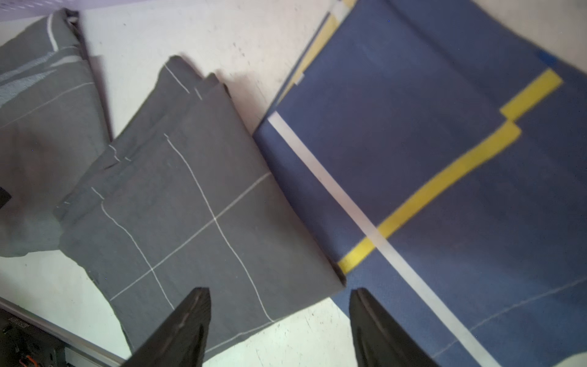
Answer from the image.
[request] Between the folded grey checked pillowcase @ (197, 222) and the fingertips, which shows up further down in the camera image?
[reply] The fingertips
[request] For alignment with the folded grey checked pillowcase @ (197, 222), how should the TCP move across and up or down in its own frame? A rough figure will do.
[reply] Left 0.08 m and down 0.02 m
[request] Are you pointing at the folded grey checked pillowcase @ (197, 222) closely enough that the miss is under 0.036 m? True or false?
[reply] False
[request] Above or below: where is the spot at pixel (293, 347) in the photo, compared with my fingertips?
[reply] Below
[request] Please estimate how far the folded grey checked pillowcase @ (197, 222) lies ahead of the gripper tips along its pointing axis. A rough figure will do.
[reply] Approx. 0.09 m
